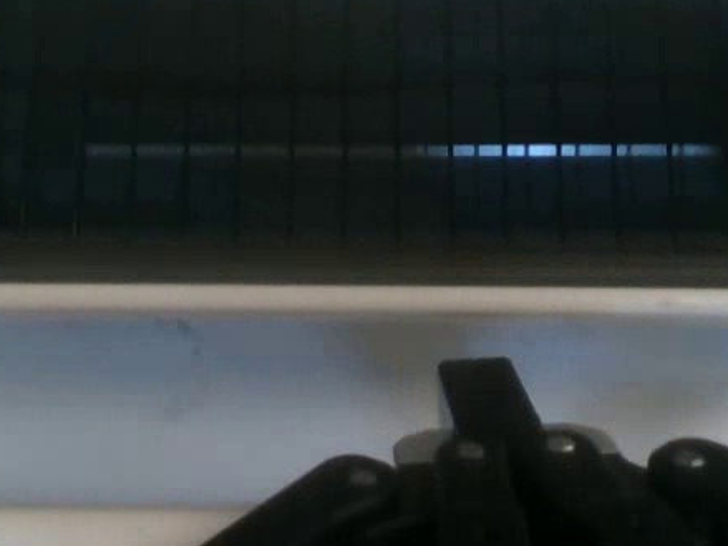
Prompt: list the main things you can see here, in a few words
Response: dark lined panel, pale ledge, bluish-white surface, black gripper

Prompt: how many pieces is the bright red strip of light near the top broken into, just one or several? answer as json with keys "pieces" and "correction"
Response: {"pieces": "several", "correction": "the strip of light is pale blue, not red"}

Prompt: Estimate how far from the lens the rack bars at (297, 133) is. Answer in a sentence.
Response: The photo places the rack bars at (297, 133) at a depth of 46.8 cm.

Prompt: What is the distance between the point at (65, 389) and the rack bars at (297, 133), measured point to point? Answer in a sentence.
Response: distance from the point at (65, 389) to the rack bars at (297, 133) is roughly 16.0 cm

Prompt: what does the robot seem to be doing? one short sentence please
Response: it seems to be moving its gripper close to a pale surface, but the exact task isn't clear.

